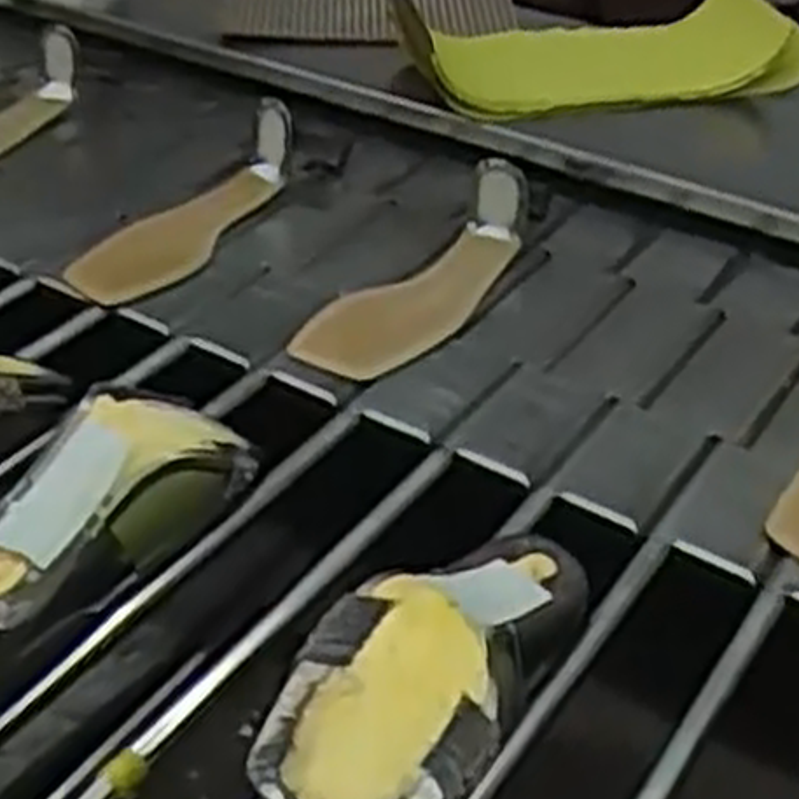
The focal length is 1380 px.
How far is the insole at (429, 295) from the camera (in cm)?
88.5
